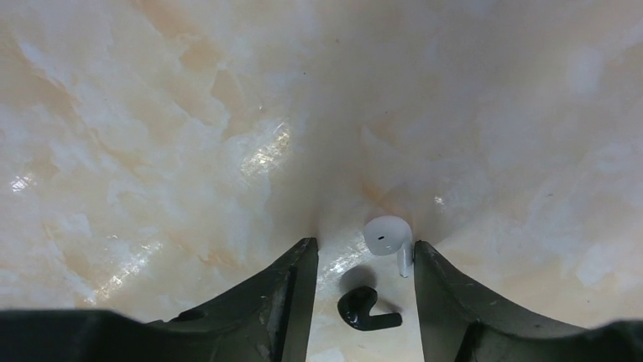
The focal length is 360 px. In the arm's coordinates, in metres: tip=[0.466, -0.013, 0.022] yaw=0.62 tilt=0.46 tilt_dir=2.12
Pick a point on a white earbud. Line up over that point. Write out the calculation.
White earbud: at (386, 230)
Where the gripper would land: (361, 243)
Error right in the picture ≈ 0.010 m
Error up in the picture ≈ 0.007 m
Picture right, in the arm's axes = (cos(yaw), sin(yaw)) = (cos(0.62), sin(0.62)) = (0.814, 0.581)
Picture up, in the arm's axes = (-sin(yaw), cos(yaw)) = (-0.581, 0.814)
Move = error right × picture right + error up × picture up = 0.010 × (0.814, 0.581) + 0.007 × (-0.581, 0.814) = (0.004, 0.012) m
Target = tip + move = (0.466, -0.013) + (0.004, 0.012) = (0.470, -0.001) m
Length of the move = √(0.004² + 0.012²) = 0.013 m
Already lined up (within 0.02 m)? 0.013 < 0.02, so yes
